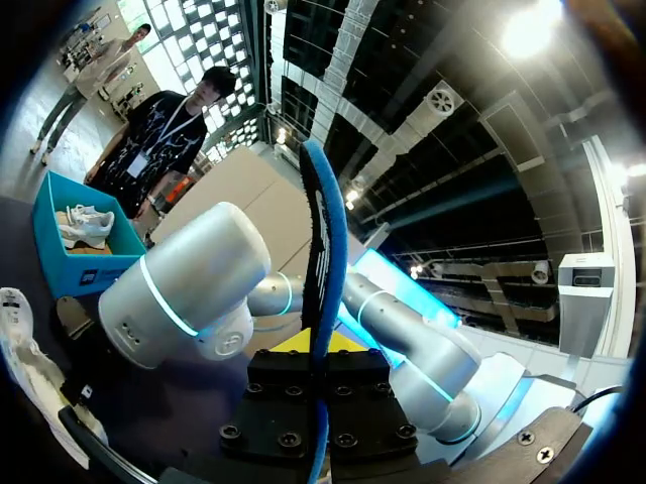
Give the depth of point <292, 126> relative to the camera. Answer in cm.
=> It's roughly 702 cm from the lens.
how far apart point <468, 252> and point <292, 126>
Answer in cm.
=> About 742 cm, straight-line.
What is the direct line distance between point <411, 222> and point <452, 138>? Answer in cm.
=> The distance is about 296 cm.
Is point <455, 112> more remote from the camera than point <315, 125>?
=> No
Depth estimate for point <475, 138>, please. Answer in cm.
=> It's 317 cm away.
Estimate, in the real 3D scene, the distance from point <475, 138> to point <455, 112>. Answer in cm.
=> Around 69 cm.
How much extra depth does point <468, 252> have over point <452, 138>? Answer in cm.
=> It's 170 cm farther away.
Please tell me the depth of point <411, 222> as seen from the camera. Answer in cm.
=> 606 cm, roughly.
